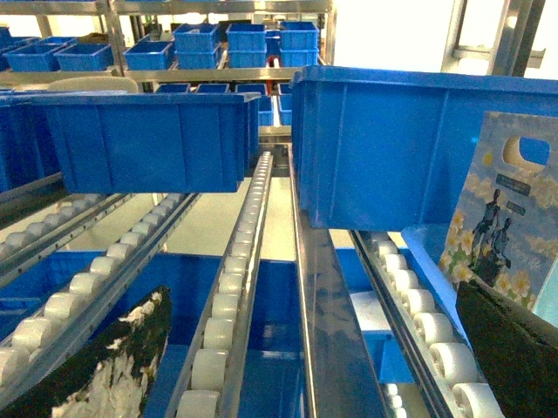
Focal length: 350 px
[request] which one is more distant the steel-framed roller conveyor @ (236, 297) or the spot at (481, 360)
[reply] The steel-framed roller conveyor @ (236, 297) lies farther out.
[request] Estimate depth: the spot at (391, 249). [centimeters]
[reply] The camera is 41.4 centimetres from the spot at (391, 249).
[request] Depth check: which is nearer the camera, the spot at (35, 334) or the spot at (263, 138)?
[reply] It's the spot at (35, 334).
[request] distance from camera to the spot at (452, 337) (centimeters)?
[reply] The camera is 27.1 centimetres from the spot at (452, 337).
